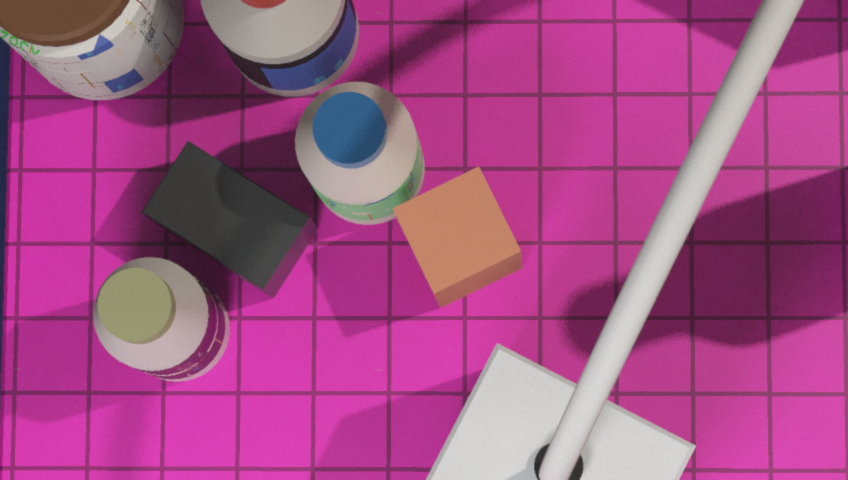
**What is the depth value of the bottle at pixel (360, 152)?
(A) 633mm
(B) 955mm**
B

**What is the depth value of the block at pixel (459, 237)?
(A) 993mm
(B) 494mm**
A

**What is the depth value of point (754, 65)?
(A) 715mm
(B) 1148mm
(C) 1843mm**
A

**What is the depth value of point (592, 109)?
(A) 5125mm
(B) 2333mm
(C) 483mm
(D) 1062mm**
D

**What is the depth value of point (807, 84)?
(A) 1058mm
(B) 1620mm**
A

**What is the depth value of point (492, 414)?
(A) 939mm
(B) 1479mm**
A

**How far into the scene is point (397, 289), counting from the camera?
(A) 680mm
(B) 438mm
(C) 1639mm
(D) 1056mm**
D

